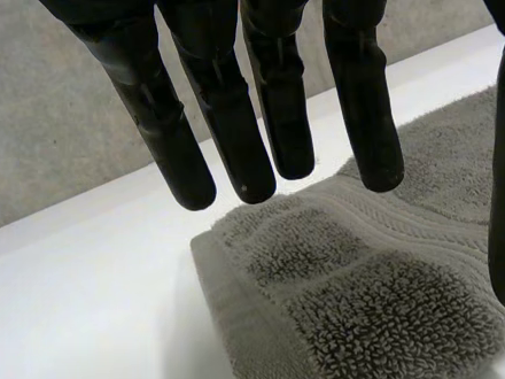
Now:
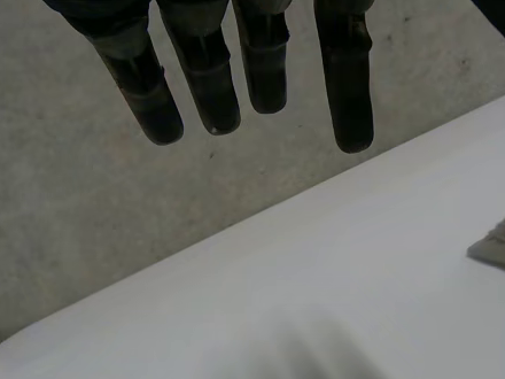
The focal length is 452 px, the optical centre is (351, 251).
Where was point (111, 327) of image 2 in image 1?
[50, 243]
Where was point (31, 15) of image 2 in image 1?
out of view
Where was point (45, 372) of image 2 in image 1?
out of view
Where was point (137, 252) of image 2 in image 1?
[81, 171]
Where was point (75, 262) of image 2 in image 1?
[11, 178]
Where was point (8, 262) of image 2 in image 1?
out of view
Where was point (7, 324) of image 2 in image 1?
out of view
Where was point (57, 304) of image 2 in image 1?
out of view
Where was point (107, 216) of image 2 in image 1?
[46, 129]
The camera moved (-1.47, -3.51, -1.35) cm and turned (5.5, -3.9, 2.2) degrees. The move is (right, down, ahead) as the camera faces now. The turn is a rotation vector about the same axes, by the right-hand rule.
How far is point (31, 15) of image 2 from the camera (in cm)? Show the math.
Same point in image 1: out of view, so can't triangulate
Depth ≈ 50.3 cm
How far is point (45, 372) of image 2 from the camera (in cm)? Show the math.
Same point in image 1: out of view, so can't triangulate
Depth ≈ 43.8 cm
